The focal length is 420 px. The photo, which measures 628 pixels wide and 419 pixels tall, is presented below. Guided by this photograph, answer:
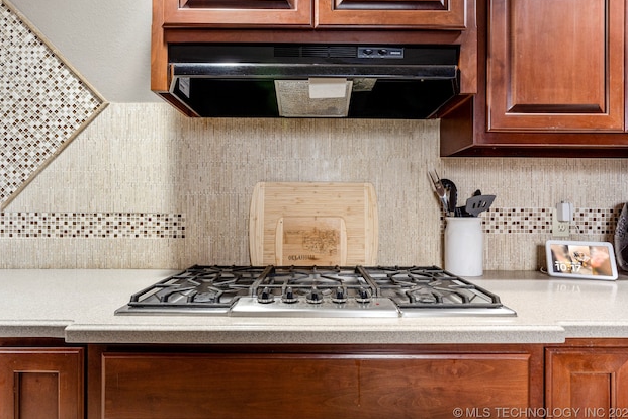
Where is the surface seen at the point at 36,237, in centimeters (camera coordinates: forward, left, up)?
(160, 106, -11)

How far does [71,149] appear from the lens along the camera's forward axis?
1.60 metres

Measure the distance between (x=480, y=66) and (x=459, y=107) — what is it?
0.16m

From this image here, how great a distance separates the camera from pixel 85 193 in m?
1.60

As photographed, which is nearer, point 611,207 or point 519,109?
point 519,109

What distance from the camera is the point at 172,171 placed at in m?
1.61

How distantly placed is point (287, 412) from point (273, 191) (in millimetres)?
829

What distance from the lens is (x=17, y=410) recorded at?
0.94 m

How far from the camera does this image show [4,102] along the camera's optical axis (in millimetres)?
1573

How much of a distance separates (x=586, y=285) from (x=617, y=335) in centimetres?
46

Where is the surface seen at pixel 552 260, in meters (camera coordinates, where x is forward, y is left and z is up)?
(1.49, -0.86, -0.18)

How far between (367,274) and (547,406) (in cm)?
57

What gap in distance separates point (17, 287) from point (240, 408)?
85 centimetres

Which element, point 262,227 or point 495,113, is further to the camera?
point 262,227

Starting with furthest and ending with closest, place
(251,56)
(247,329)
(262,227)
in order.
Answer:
(262,227) → (251,56) → (247,329)

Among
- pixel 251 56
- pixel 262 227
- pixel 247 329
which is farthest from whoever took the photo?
pixel 262 227

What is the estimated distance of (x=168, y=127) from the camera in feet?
5.26

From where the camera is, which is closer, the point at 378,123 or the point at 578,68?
the point at 578,68

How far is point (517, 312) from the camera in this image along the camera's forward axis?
1.01 m

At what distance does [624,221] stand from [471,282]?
0.67 m

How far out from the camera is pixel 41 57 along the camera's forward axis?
1577mm

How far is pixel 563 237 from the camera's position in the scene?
1.62 metres

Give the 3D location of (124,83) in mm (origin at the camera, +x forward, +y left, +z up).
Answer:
(1608, 731, 487)
